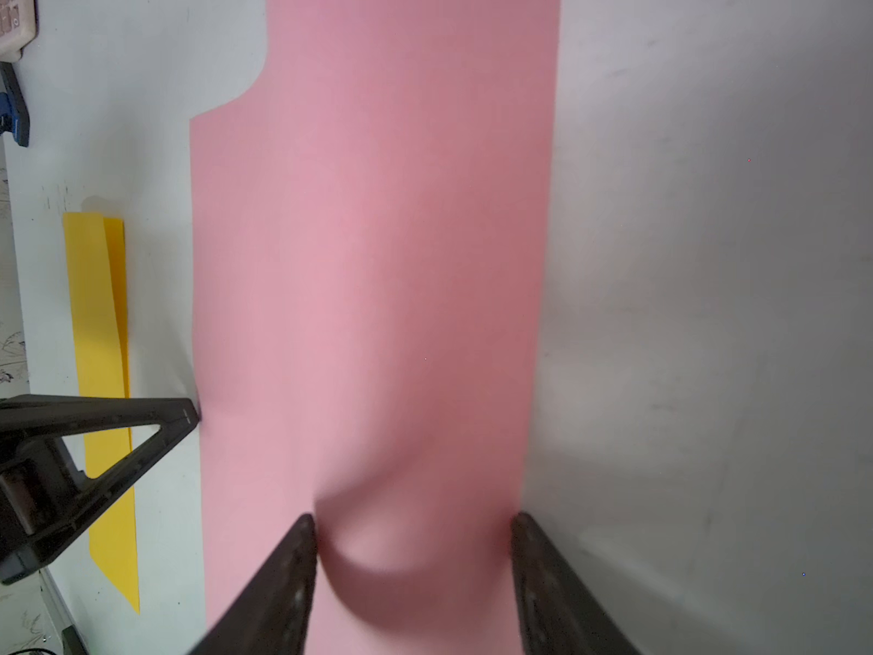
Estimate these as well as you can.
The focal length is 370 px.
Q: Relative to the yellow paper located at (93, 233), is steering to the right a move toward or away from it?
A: away from
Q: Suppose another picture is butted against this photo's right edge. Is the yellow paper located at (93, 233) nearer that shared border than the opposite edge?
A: no
